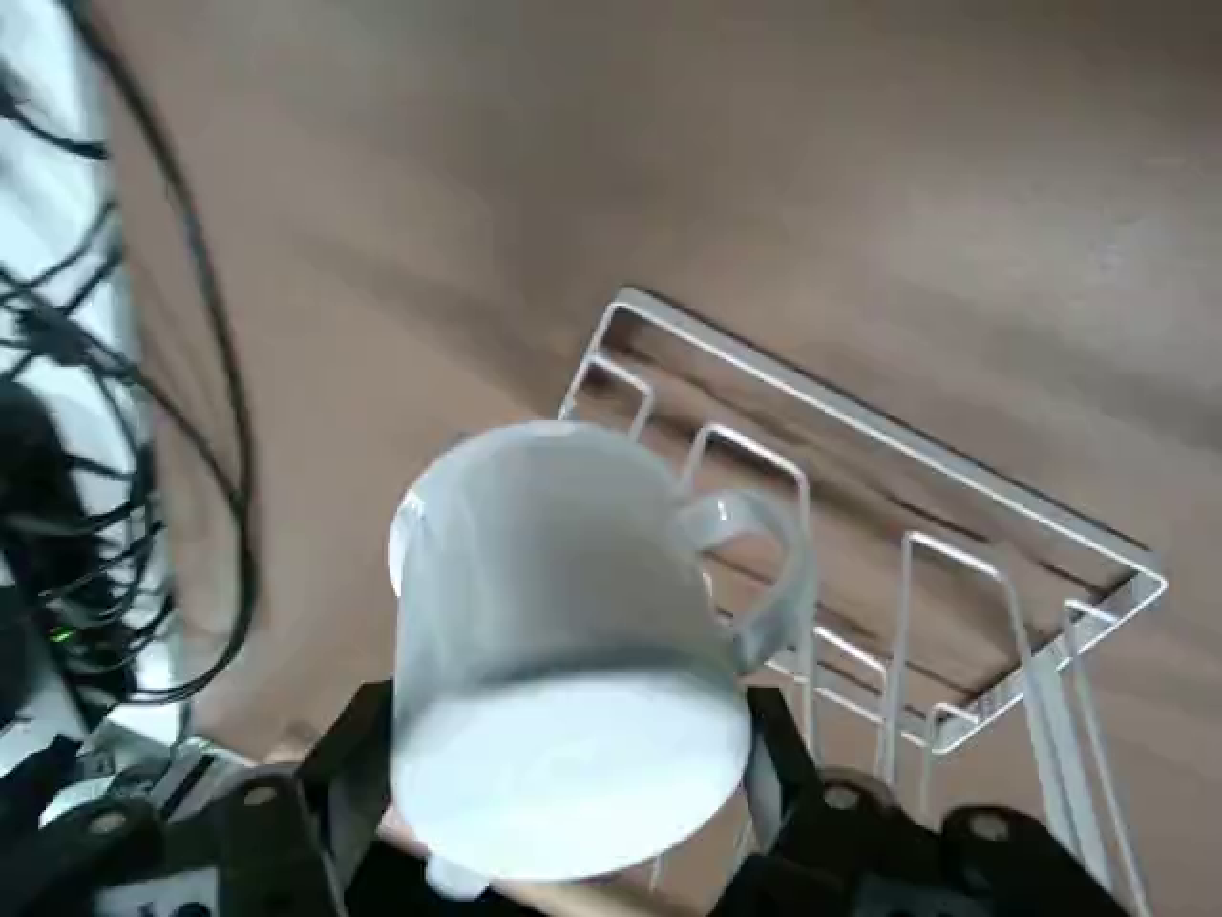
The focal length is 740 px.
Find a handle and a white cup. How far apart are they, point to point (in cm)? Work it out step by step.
Handle: pixel (718, 516), depth ≈ 15.6 cm
White cup: pixel (575, 725), depth ≈ 12.4 cm
Difference across the image ≈ 4.3 cm
Depth difference = 15.6 − 12.4 = 3.2 cm
Total distance = √(difference across the image² + depth difference²) = √(4.3² + 3.2²) = 5.4 cm
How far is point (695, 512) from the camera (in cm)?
15.8
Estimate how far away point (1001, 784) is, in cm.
37.3
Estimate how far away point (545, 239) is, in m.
0.278
